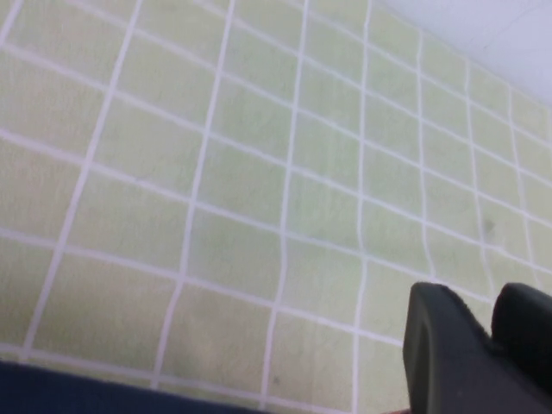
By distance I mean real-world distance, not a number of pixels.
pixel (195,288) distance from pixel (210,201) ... 4.3cm.
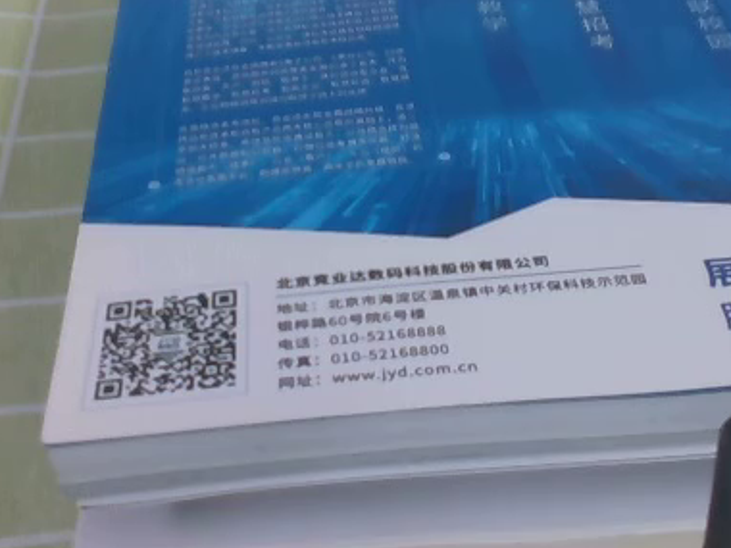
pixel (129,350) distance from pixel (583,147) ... 11.1cm.
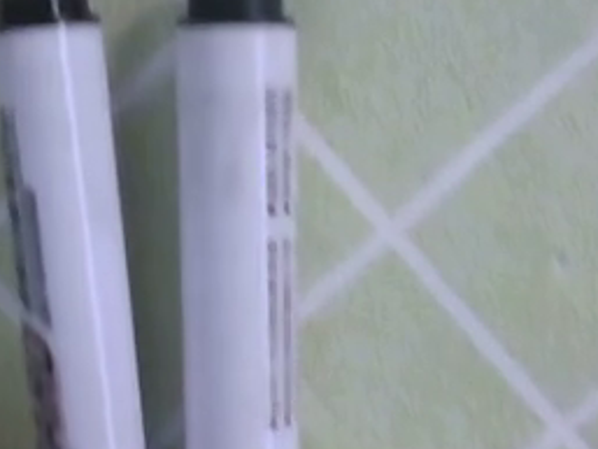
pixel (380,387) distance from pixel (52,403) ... 4.8cm.
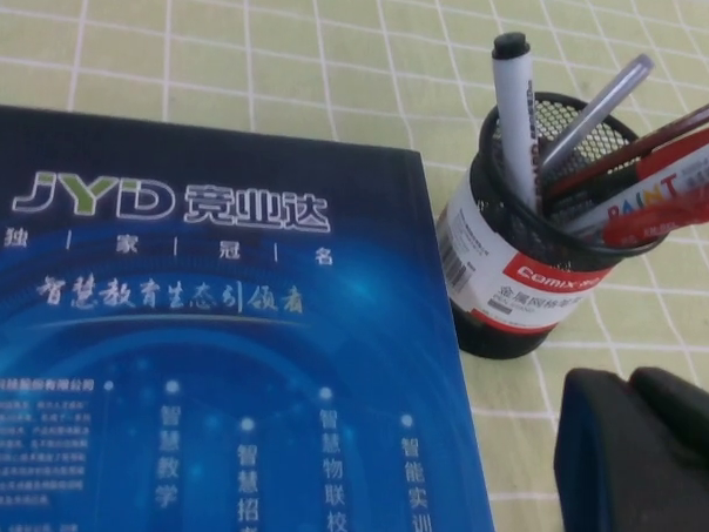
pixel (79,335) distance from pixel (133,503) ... 6.1cm.
